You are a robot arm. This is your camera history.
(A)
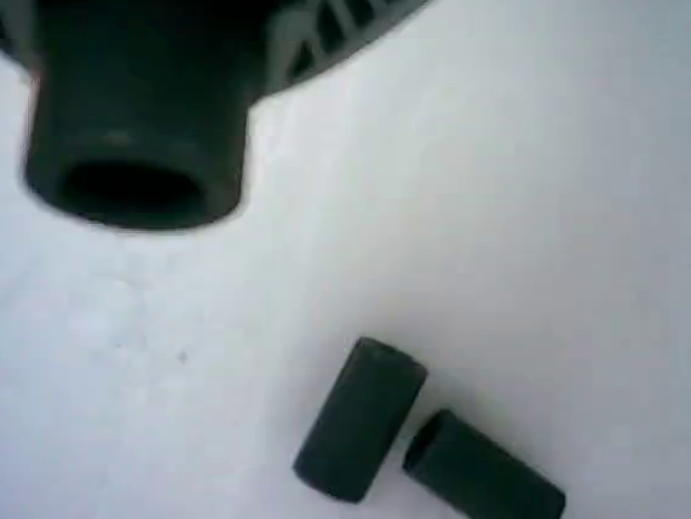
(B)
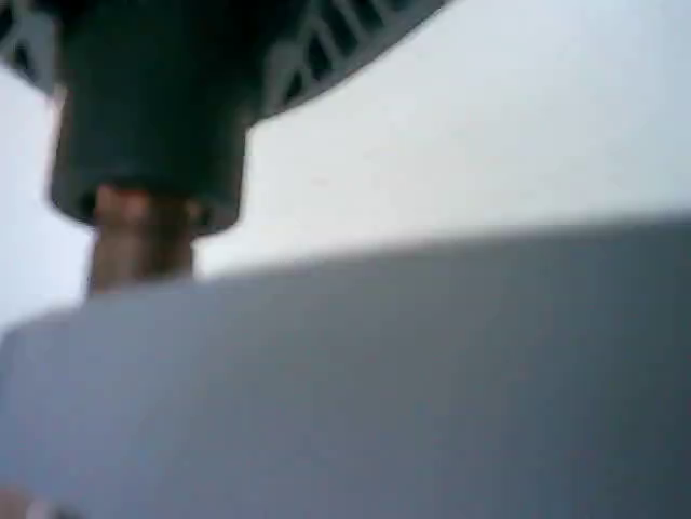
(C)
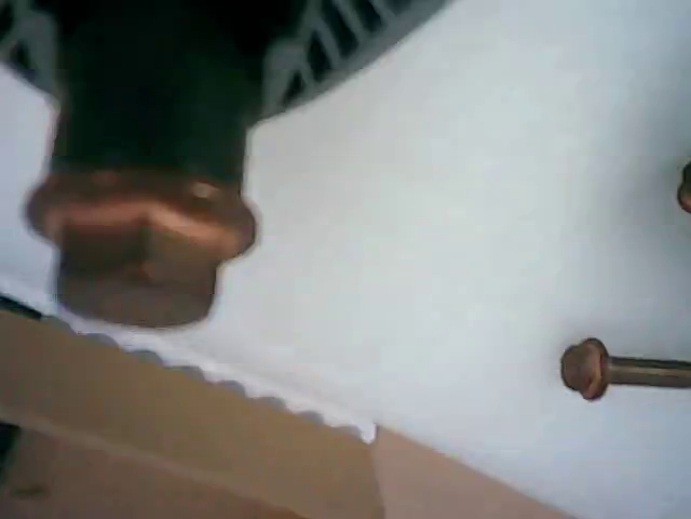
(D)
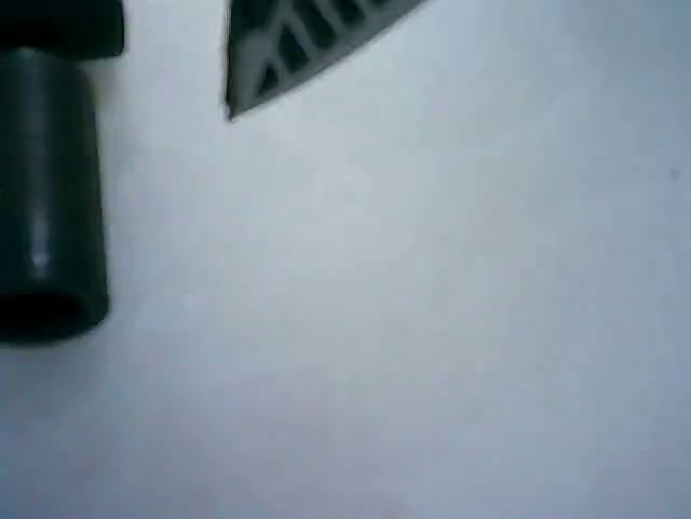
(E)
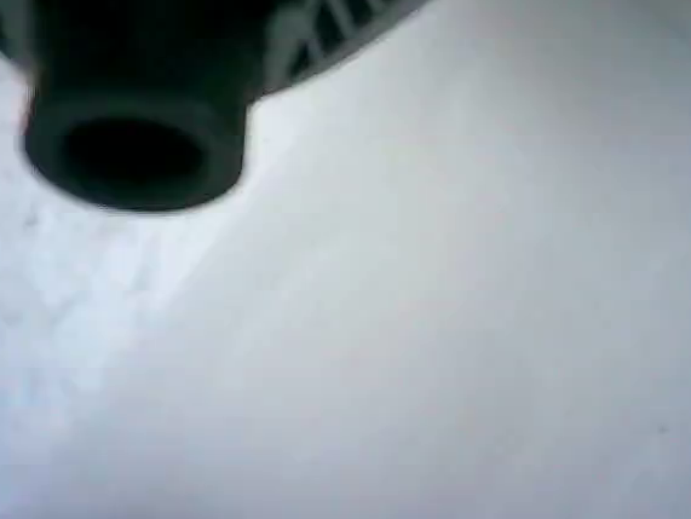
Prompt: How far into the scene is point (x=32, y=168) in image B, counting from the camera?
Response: roughly 347 mm

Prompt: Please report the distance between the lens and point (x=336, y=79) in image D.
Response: roughly 161 mm

